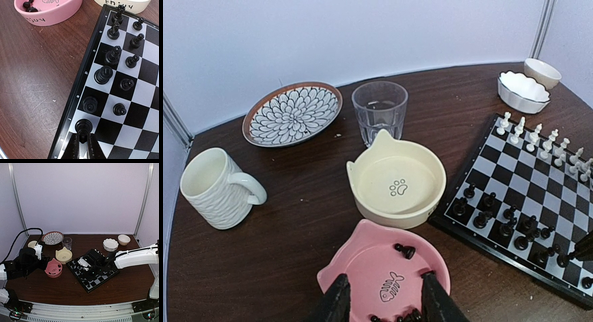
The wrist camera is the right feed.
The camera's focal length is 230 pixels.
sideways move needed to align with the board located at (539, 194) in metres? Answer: Right 0.236 metres
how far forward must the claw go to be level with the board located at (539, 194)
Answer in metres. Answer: 0.187 metres
